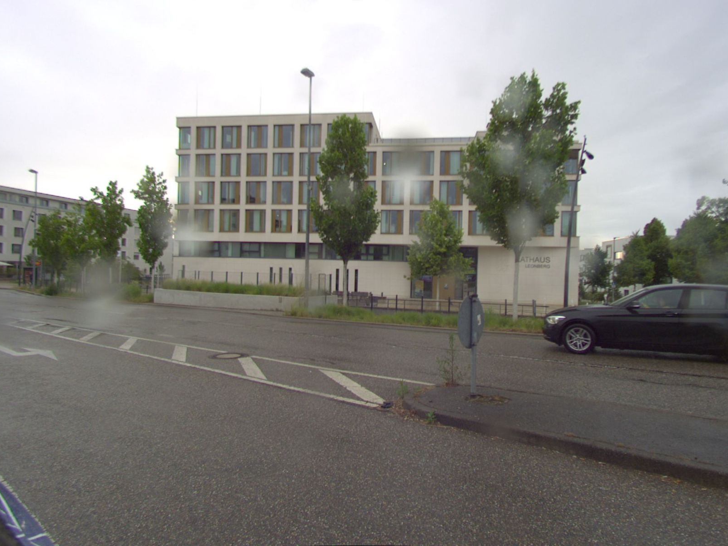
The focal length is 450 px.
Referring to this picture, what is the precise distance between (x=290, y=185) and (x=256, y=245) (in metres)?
8.00

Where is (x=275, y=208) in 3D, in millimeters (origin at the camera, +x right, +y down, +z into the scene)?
(-10331, -7377, 53249)

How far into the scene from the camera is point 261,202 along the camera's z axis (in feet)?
177

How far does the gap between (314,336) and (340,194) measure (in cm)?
729

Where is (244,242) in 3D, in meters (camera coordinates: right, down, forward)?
(-14.19, -3.50, 53.78)

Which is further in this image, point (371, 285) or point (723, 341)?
point (371, 285)

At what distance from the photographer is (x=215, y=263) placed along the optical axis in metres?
54.3

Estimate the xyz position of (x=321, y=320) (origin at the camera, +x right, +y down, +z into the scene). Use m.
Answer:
(-1.56, 1.68, 16.46)

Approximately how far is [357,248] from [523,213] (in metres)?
6.63

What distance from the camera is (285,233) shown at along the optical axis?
5350 cm

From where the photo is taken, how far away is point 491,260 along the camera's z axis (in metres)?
51.7

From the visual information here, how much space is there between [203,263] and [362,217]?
1627 inches

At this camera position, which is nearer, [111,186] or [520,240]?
[520,240]

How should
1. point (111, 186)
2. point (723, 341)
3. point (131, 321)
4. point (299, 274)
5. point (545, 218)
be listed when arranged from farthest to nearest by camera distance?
point (299, 274), point (111, 186), point (131, 321), point (545, 218), point (723, 341)

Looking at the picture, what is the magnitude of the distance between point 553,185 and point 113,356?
45.1ft

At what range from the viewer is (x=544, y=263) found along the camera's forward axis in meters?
49.7

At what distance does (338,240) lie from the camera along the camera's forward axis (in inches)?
711

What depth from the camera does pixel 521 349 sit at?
9.69 metres

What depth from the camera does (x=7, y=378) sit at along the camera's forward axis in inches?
270

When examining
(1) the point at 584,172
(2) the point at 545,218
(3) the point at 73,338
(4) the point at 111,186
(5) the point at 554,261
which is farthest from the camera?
(5) the point at 554,261

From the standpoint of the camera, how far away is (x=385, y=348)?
10.1 metres

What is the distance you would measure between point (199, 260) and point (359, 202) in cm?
4180
